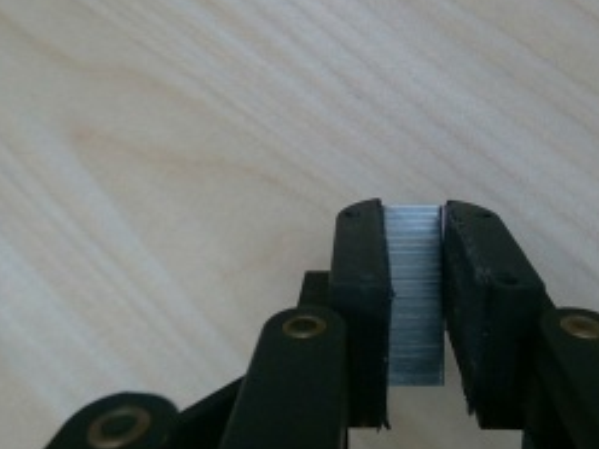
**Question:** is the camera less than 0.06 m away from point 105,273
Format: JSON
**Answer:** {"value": false}

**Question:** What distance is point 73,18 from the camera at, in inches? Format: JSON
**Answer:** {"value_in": 6.1}

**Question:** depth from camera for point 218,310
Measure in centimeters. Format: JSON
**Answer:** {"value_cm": 13.5}

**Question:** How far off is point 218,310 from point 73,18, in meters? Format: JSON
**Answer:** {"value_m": 0.093}

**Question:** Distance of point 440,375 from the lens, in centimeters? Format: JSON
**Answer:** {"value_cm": 9.3}

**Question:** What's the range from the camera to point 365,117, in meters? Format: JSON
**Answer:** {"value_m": 0.139}

